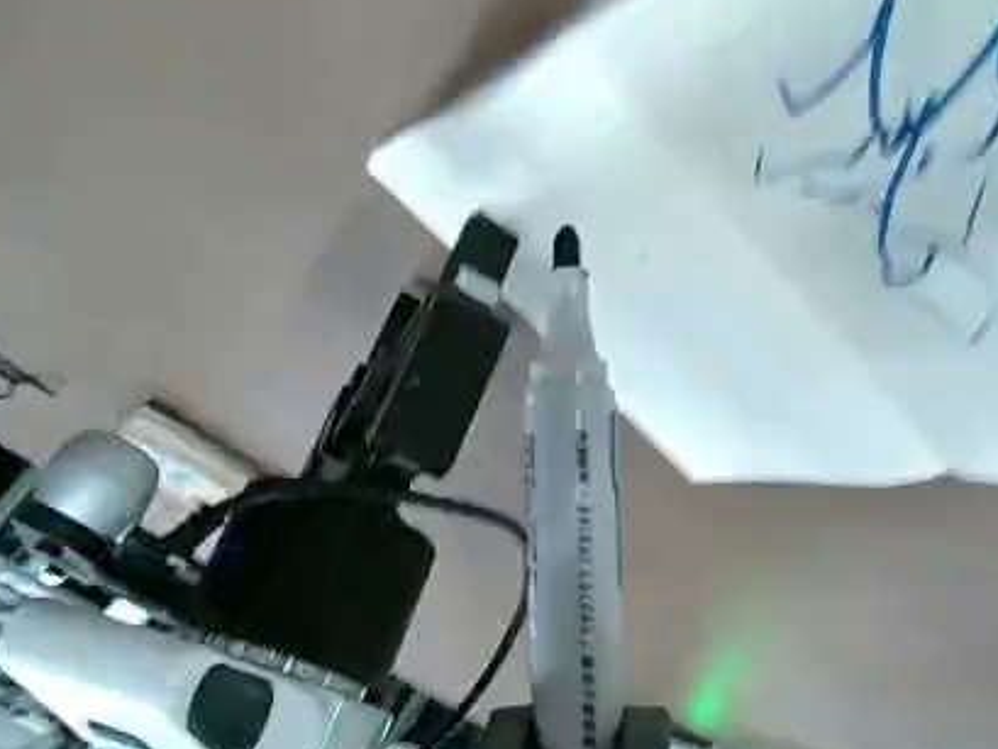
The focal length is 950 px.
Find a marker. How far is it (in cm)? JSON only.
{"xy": [572, 464], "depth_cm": 14.3}
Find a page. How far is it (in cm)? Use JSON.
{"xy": [957, 164], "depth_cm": 24.2}
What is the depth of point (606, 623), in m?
0.142
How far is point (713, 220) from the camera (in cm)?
29.8
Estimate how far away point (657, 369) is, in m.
0.387
